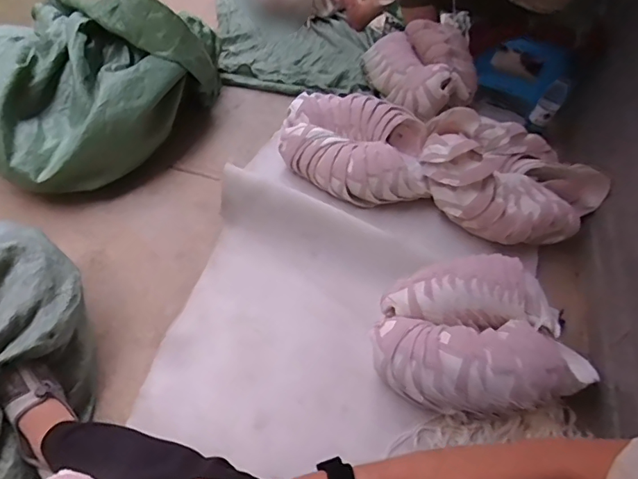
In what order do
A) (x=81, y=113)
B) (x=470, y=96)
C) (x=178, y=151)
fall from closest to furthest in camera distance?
1. (x=81, y=113)
2. (x=178, y=151)
3. (x=470, y=96)

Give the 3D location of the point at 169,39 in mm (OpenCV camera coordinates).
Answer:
(-384, -512, 1226)

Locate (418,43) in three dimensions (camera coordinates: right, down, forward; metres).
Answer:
(0.311, -0.615, 1.512)

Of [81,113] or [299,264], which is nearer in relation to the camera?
[299,264]

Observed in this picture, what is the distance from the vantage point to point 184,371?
0.912 m

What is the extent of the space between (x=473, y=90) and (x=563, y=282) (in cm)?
67.4

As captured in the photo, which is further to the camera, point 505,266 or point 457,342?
point 505,266

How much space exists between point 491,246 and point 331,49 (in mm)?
1059

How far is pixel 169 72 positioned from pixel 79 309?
0.655 meters

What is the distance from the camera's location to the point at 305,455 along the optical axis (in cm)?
85.1

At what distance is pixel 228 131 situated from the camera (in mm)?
1422

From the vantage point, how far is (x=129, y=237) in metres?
1.063

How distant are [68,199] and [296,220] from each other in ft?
1.852

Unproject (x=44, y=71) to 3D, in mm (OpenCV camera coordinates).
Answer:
(-654, -399, 1129)

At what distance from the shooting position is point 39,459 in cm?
71.2

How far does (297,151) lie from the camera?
48.27 inches

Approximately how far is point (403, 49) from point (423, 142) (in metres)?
0.432

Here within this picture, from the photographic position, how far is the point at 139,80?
45.17 inches

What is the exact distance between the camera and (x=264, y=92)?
163.4cm

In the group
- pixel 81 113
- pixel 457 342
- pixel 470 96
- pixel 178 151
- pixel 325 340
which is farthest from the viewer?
pixel 470 96

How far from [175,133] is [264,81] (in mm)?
448

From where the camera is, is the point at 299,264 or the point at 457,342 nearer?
the point at 457,342

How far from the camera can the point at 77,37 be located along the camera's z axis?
1171mm
